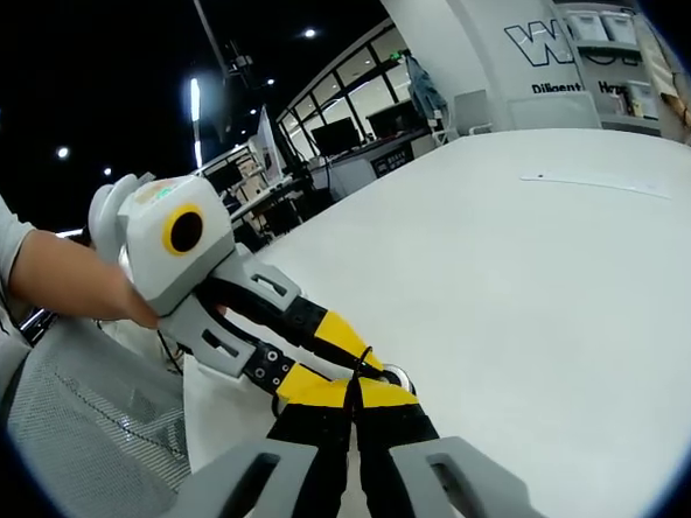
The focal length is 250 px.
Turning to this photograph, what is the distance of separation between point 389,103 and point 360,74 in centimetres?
77.0

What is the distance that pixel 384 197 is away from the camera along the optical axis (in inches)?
20.72

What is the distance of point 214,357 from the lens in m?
0.11

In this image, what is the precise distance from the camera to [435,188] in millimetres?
440

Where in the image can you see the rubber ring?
(367, 357)

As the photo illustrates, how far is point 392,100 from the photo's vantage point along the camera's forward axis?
3.18 metres

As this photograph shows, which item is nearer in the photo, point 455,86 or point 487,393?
point 487,393

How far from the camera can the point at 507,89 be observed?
137.7 centimetres

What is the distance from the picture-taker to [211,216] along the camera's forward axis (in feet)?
0.41

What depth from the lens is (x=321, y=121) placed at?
178.98 inches

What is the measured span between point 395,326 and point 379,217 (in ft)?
0.87

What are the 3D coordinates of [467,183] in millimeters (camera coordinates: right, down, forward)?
(221, -137, 395)

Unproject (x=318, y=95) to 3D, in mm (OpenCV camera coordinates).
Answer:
(-552, -3305, 4164)

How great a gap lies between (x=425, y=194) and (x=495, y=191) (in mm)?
141

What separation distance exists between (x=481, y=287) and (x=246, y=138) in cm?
589.0

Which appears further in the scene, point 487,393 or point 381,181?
point 381,181

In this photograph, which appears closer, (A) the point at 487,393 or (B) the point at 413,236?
(A) the point at 487,393

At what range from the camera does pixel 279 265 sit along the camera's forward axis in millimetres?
434
